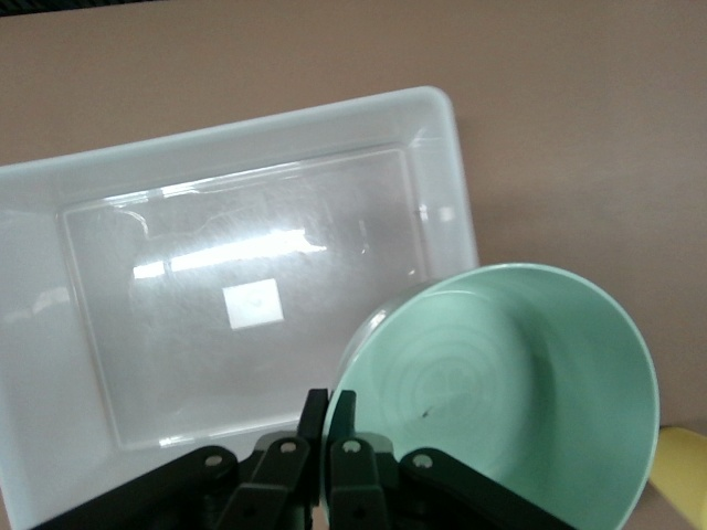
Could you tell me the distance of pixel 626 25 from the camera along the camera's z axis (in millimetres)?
356

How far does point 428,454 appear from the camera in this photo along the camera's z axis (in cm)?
11.2

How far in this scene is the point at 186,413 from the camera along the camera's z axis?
1.203ft

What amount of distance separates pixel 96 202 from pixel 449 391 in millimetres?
321

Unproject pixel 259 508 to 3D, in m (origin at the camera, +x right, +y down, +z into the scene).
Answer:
(-0.020, 0.049, 0.087)

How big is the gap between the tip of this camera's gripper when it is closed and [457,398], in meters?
0.057

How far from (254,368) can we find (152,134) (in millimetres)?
211

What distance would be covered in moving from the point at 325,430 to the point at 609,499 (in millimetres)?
99

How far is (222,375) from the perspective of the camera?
14.37 inches

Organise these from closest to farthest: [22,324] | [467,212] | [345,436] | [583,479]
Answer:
[345,436]
[583,479]
[467,212]
[22,324]

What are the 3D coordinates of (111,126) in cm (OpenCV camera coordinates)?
(-20.1, -11.7, 34.6)

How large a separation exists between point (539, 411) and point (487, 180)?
0.229 metres

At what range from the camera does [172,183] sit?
0.347m

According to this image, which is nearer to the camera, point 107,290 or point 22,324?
point 22,324

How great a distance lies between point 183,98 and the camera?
1.137 ft

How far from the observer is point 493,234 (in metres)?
0.364

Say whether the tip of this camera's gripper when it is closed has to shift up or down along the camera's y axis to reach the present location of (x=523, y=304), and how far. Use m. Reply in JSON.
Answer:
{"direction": "up", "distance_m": 0.048}

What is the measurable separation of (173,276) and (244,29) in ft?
0.691

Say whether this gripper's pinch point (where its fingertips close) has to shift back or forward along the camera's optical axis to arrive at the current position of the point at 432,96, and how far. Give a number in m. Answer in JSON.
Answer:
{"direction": "forward", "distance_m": 0.092}

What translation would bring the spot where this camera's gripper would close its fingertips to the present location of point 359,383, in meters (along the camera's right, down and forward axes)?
(0.011, -0.015, 0.012)

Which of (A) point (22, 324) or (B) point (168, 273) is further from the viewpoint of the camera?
(B) point (168, 273)

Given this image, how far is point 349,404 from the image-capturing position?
147mm

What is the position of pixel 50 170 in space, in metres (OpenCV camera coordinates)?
(-0.188, -0.061, 0.259)

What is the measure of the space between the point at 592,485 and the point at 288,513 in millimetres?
116

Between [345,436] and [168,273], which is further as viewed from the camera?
[168,273]

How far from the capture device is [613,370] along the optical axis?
0.148m

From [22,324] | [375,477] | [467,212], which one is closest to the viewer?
[375,477]
